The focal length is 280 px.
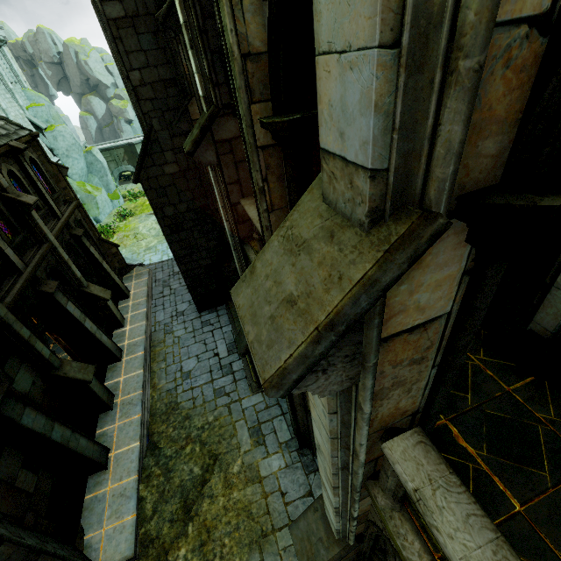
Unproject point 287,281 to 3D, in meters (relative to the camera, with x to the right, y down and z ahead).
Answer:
(0.04, 0.01, 1.63)

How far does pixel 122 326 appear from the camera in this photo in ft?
50.2

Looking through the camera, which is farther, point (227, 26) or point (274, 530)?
point (274, 530)

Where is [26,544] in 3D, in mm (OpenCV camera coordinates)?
(-5495, 5723, 6074)

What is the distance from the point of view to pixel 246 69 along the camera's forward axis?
130 inches

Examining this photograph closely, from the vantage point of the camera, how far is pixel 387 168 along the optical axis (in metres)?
1.15

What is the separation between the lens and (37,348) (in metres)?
9.14

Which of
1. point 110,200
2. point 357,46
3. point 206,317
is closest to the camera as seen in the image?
point 357,46

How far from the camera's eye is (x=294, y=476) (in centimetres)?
909

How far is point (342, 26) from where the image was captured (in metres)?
1.03

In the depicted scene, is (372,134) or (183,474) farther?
(183,474)

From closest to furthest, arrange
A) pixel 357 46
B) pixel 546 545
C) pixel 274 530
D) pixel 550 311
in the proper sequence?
pixel 357 46 → pixel 546 545 → pixel 550 311 → pixel 274 530

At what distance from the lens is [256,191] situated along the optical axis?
4516mm

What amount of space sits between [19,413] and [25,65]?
8509 centimetres

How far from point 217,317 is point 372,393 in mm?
14190

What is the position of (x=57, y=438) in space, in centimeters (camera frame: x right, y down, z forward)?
(-667, 473, 839)

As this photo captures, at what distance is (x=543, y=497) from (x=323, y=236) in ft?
12.2

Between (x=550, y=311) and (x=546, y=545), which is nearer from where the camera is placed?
(x=546, y=545)

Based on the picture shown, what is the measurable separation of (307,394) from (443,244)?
613 centimetres

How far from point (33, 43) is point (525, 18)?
82498 millimetres

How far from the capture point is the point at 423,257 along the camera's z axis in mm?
1371

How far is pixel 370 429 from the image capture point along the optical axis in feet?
7.82

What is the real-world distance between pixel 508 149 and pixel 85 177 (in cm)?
3287
